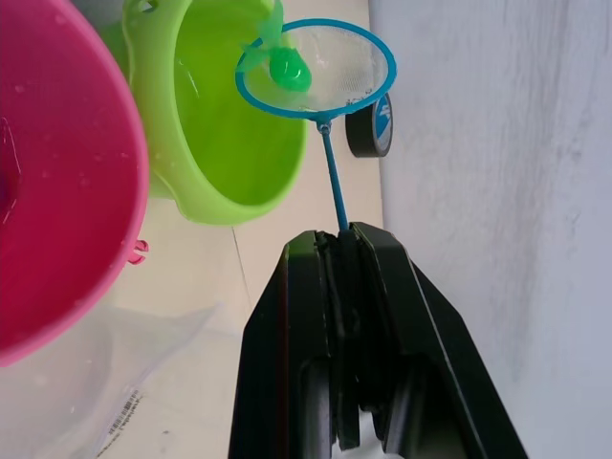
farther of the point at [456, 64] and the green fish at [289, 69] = point at [456, 64]
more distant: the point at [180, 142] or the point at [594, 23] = point at [594, 23]
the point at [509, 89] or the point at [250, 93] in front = point at [250, 93]
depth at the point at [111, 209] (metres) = 0.129
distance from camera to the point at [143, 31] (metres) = 0.142
